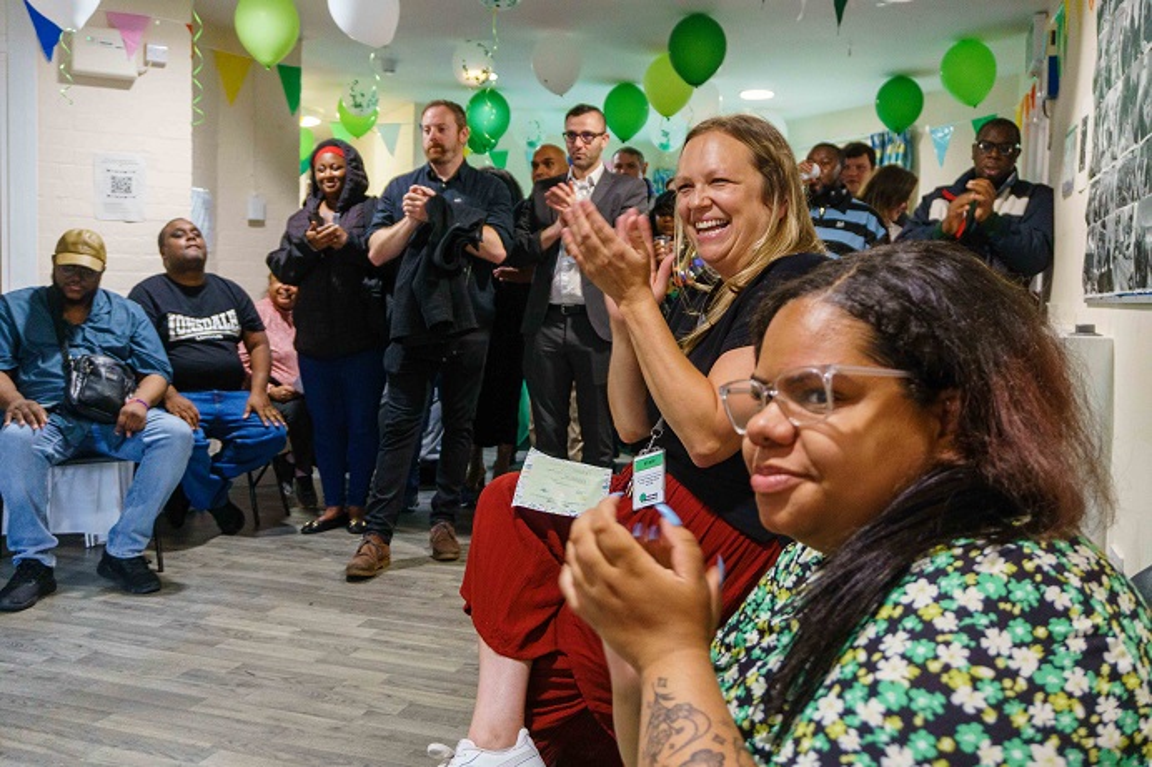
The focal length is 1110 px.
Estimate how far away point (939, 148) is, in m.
8.859
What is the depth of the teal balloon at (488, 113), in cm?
700.0
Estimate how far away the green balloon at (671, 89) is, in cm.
685.5
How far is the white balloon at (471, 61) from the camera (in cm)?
691.4
